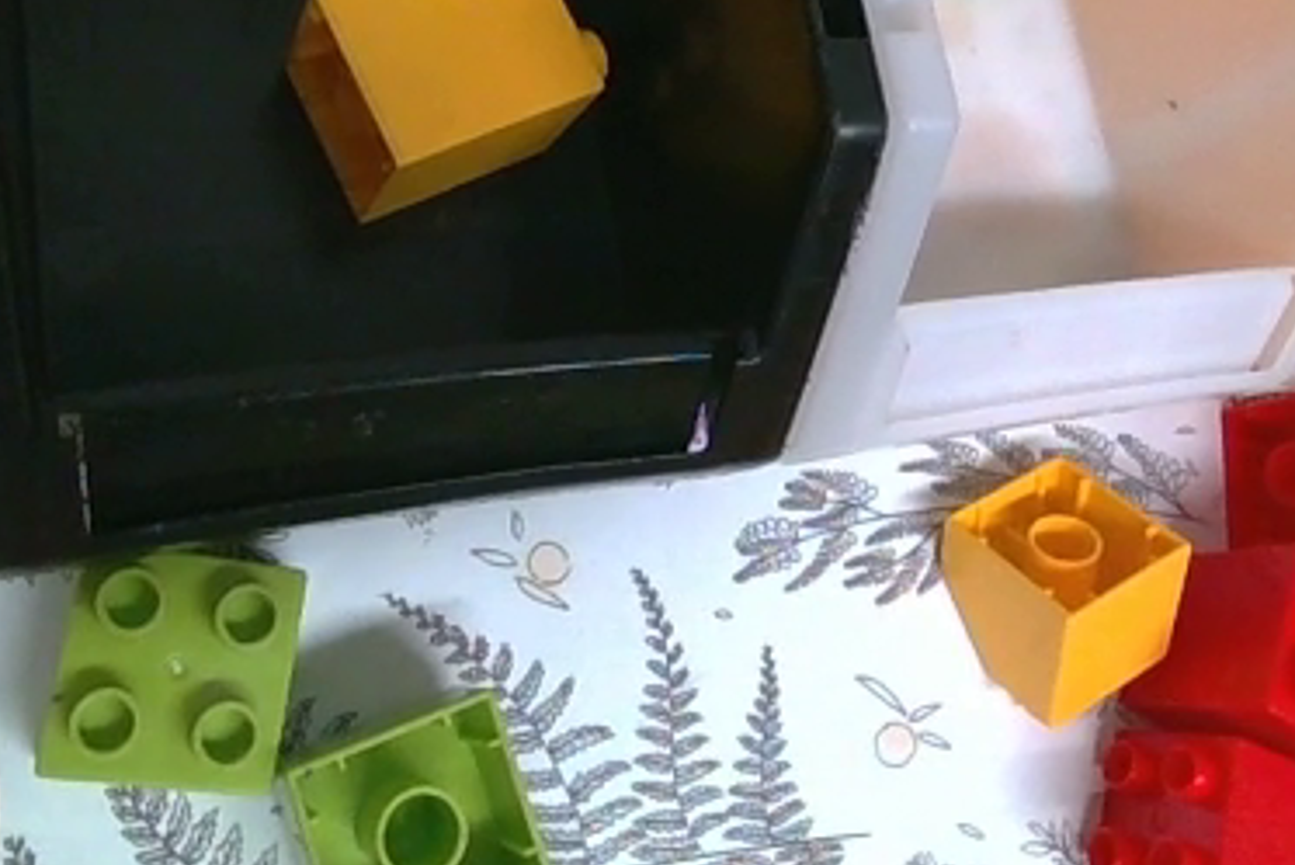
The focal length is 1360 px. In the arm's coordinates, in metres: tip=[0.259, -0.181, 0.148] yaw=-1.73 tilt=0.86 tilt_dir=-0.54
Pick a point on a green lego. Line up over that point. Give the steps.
Green lego: pixel (414, 814)
Going straight down, the gripper lands at: (320, 719)
Offset right in the picture ≈ 0.011 m
Offset up in the picture ≈ -0.013 m
Picture right, in the arm's axes = (cos(yaw), sin(yaw)) = (cos(-1.73), sin(-1.73)) = (-0.159, -0.987)
Picture up, in the arm's axes = (-sin(yaw), cos(yaw)) = (0.987, -0.159)
Move = offset right × picture right + offset up × picture up = 0.011 × (-0.159, -0.987) + (-0.013) × (0.987, -0.159) = (-0.015, -0.009) m
Goal = tip + move = (0.259, -0.181) + (-0.015, -0.009) = (0.244, -0.190) m
Distance to move = √((-0.015)² + (-0.009)²) = 0.017 m
Lined up before moving (within 0.02 m)? 0.017 < 0.02, so yes
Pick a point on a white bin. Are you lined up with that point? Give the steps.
White bin: pixel (1168, 137)
Going straight down, the gripper lands at: (320, 719)
Offset right in the picture ≈ 0.165 m
Offset up in the picture ≈ 0.113 m
Picture right, in the arm's axes = (cos(yaw), sin(yaw)) = (cos(-1.73), sin(-1.73)) = (-0.159, -0.987)
Picture up, in the arm's axes = (-sin(yaw), cos(yaw)) = (0.987, -0.159)
Move = offset right × picture right + offset up × picture up = 0.165 × (-0.159, -0.987) + 0.113 × (0.987, -0.159) = (0.085, -0.181) m
Goal = tip + move = (0.259, -0.181) + (0.085, -0.181) = (0.344, -0.362) m
Distance to move = √(0.085² + (-0.181)²) = 0.200 m
Lined up (within 0.02 m)? 0.200 ≥ 0.02, so no
